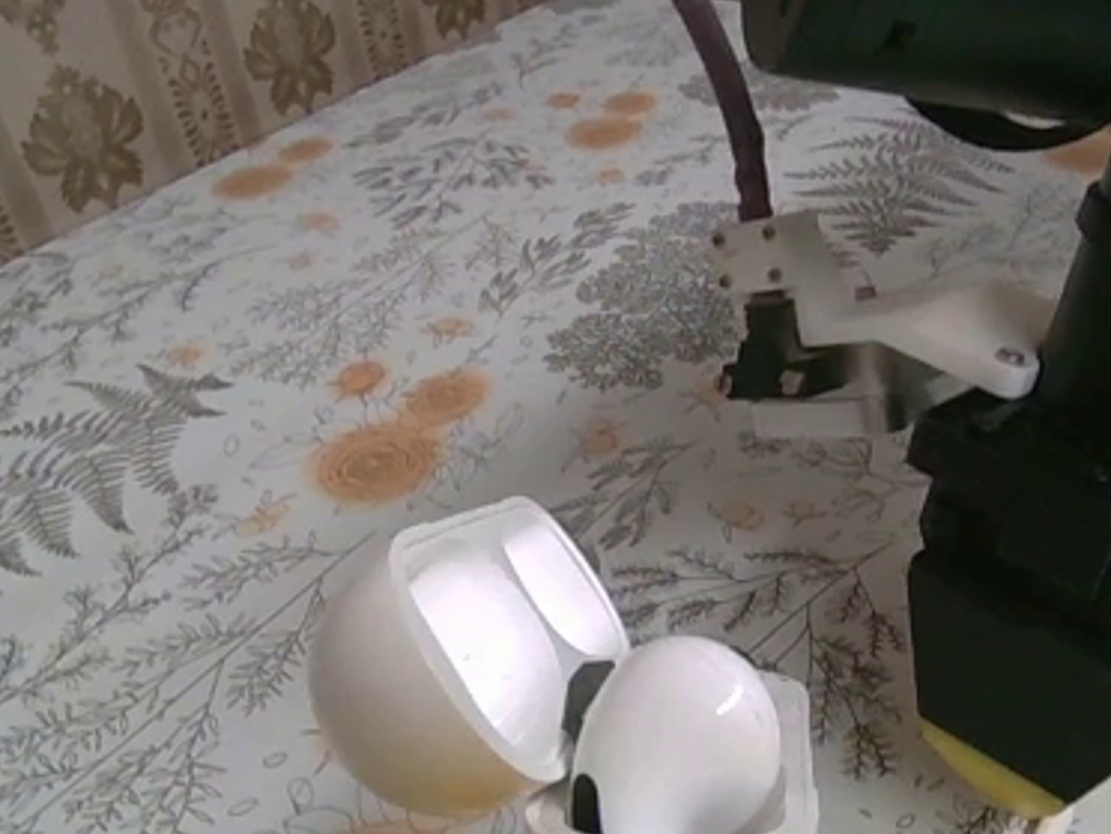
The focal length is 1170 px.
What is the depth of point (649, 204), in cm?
53.9
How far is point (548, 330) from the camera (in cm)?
46.2
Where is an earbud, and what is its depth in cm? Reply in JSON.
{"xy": [676, 754], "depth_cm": 8.4}
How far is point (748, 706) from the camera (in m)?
0.09
